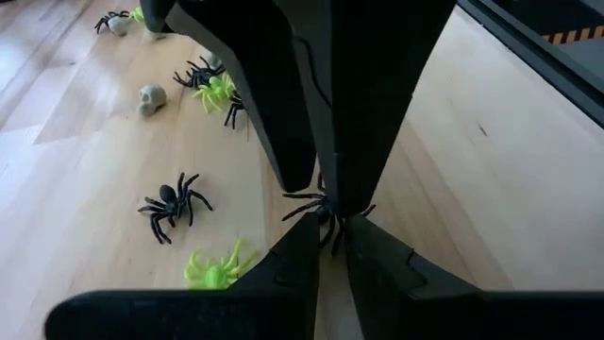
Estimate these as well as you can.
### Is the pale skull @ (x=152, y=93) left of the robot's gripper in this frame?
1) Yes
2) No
1)

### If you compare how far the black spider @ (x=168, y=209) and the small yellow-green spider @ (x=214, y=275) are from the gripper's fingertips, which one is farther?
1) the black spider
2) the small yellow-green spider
1)

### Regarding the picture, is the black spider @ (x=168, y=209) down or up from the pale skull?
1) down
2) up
1)

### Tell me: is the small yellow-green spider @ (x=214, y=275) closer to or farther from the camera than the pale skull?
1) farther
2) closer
2)

